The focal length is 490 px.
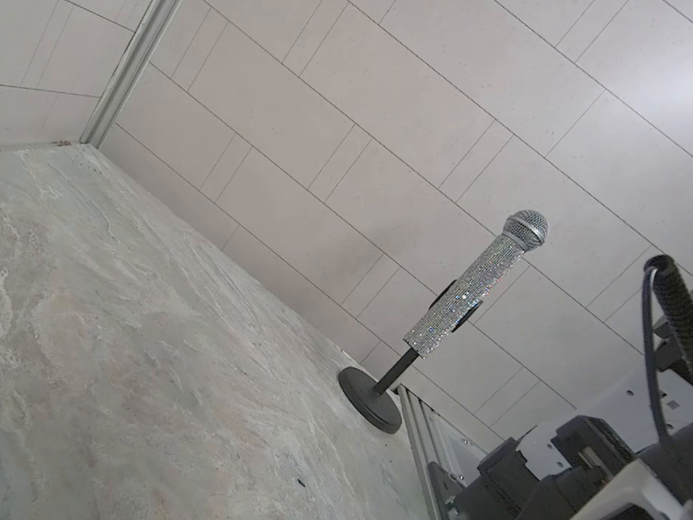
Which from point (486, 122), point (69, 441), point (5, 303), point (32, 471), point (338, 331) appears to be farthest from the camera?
point (338, 331)

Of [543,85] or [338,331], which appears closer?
[543,85]

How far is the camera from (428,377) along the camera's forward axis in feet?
3.135

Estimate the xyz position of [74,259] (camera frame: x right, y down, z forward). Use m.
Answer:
(-0.301, 0.000, 0.488)

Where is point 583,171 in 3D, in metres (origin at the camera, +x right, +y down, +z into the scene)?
(0.347, -0.129, 0.870)

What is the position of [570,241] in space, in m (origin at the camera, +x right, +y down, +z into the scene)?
(0.340, -0.028, 0.901)

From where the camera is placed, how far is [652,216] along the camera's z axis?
2.936 ft

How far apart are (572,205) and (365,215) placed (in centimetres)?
31.5

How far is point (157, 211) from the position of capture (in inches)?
29.71

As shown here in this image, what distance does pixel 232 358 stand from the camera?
1.888 ft

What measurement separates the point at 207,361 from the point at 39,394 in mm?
215

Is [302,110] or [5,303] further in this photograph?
[302,110]

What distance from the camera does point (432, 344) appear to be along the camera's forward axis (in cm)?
70.5

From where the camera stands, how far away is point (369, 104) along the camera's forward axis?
0.822m

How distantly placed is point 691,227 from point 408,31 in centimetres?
51.4

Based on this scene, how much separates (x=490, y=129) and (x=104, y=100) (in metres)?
0.630

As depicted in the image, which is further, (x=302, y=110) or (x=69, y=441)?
(x=302, y=110)

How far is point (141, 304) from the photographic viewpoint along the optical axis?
1.703 feet

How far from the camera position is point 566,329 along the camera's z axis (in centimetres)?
94.0

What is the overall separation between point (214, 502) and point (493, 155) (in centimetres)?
66.4

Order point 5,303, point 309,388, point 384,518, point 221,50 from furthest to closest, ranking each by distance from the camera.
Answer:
point 221,50 > point 309,388 > point 384,518 > point 5,303

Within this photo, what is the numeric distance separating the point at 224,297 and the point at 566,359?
606mm

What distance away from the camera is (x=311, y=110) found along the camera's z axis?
81.9 cm
